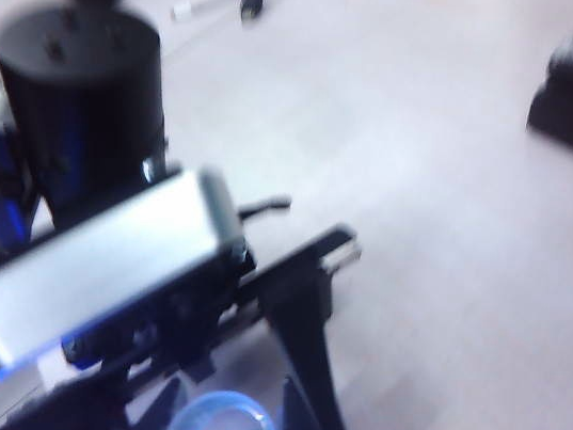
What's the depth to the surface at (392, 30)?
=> 0.395 m
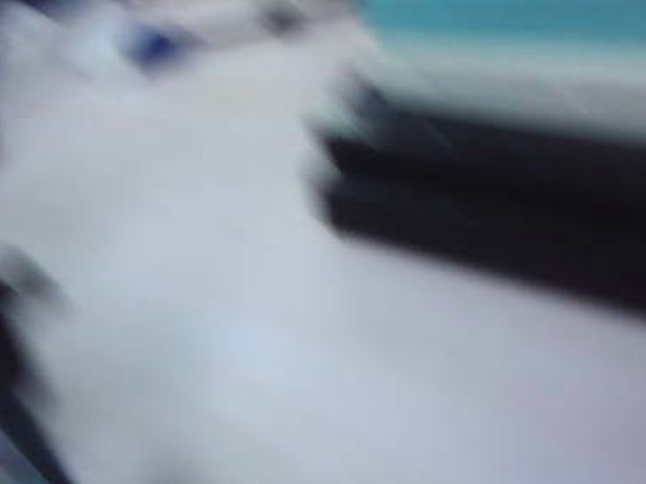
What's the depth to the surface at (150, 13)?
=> 0.659 m
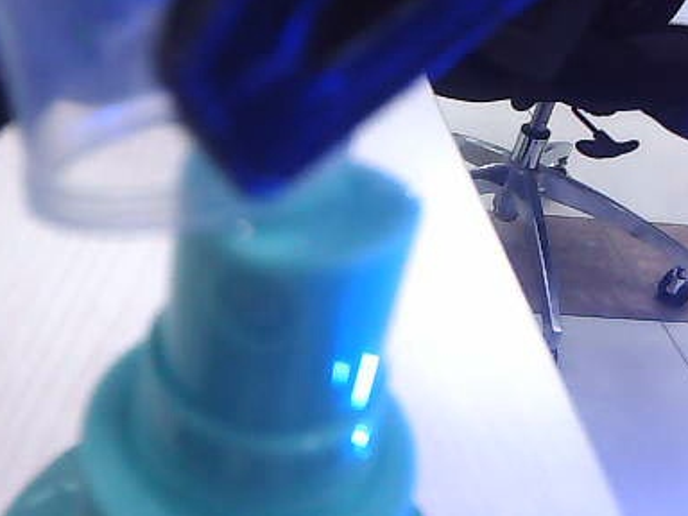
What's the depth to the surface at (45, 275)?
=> 0.202 m
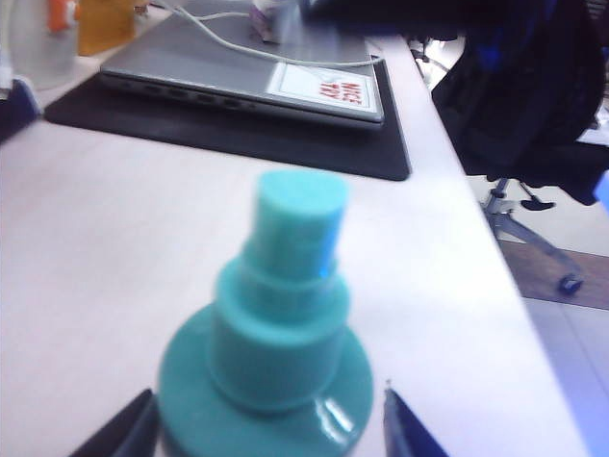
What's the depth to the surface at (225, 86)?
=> 0.339 m
